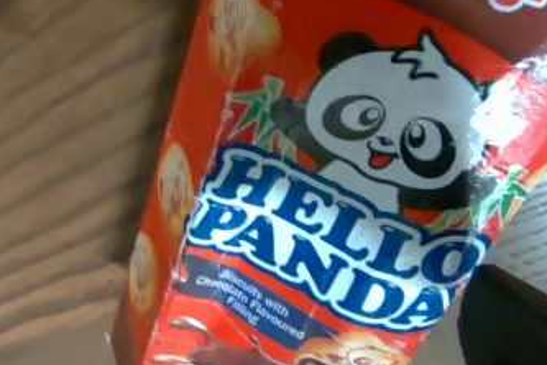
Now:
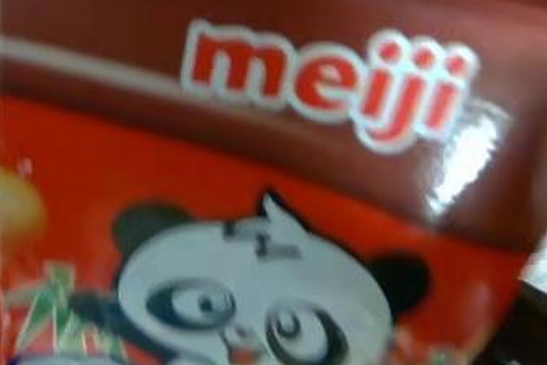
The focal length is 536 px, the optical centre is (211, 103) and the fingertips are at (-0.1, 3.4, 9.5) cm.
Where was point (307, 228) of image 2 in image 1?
[446, 60]
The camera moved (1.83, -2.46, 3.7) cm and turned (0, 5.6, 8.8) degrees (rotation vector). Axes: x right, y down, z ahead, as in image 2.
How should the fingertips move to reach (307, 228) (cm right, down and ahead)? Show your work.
Match in image 1: (446, 60)
Lens distortion: small
Without the rotation = (446, 60) rotated by (0, -5.6, -8.8) degrees = (377, 31)
Parallax in y = 31 - 228 = -197 px
Pixels from centre = 31 - 103 = -72 px
Depth = (focal length · move down - pixels from centre · move ahead) / parallax = (536 · (-2.46) - (-72) · 3.7) / (-197) = (-1318.56 - (-266.4)) / (-197) = -1052.16 / (-197) = 5.3 cm
Right of the camera = (x - centre x) · depth / focal length = (307 - 211) · 5.3 / 536 = 0.9 cm
Down from the camera = (y - centre y) · depth / focal length = (228 - 103) · 5.3 / 536 = 1.2 cm
Offset = (right, down, depth) - fingertips = (0.9, 1.2, 5.3) - (-0.1, 3.4, 9.5) = (1.0, -2.2, -4.2) cm
Between the fingers? no
